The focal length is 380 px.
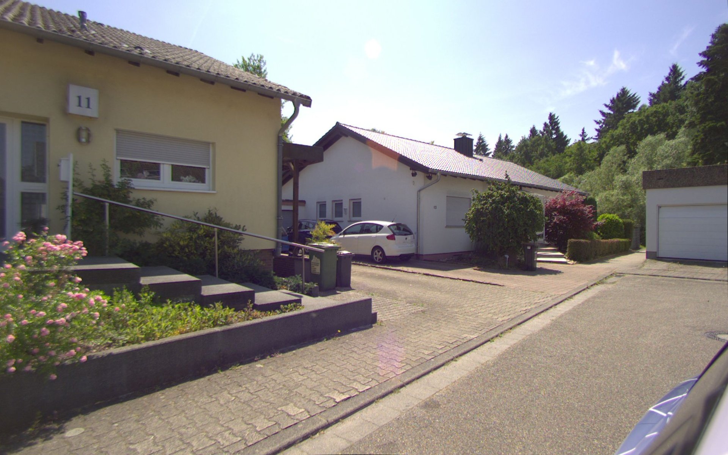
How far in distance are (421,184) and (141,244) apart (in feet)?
37.5

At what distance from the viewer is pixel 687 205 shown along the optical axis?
1500 centimetres

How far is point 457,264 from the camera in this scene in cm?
1408

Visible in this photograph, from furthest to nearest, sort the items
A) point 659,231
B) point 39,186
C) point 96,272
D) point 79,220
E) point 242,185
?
point 659,231 → point 242,185 → point 39,186 → point 79,220 → point 96,272

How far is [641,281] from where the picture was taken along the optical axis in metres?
10.6

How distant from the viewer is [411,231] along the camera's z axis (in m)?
14.7

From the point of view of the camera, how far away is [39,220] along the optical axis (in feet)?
18.6

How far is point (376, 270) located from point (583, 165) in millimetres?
79007

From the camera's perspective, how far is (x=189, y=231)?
6810 millimetres

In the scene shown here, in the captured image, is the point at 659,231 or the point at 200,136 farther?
the point at 659,231

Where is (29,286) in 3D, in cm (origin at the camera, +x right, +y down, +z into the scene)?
(-285, 53, 326)

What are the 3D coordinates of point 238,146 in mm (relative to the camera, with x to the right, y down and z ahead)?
(-2508, -1539, 7806)

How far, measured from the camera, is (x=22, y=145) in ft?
19.4

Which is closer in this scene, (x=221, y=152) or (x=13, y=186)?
(x=13, y=186)

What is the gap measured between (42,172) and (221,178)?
2783mm

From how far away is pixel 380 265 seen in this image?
13610 mm

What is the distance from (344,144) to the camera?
19.5m

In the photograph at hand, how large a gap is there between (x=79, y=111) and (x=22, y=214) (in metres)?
1.78

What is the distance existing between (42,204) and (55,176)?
612mm

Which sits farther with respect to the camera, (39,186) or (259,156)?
(259,156)

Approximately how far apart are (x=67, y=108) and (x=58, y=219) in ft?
5.58

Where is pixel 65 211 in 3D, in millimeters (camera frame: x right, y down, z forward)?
(-4430, -175, 5680)

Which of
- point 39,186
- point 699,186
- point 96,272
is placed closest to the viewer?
point 96,272
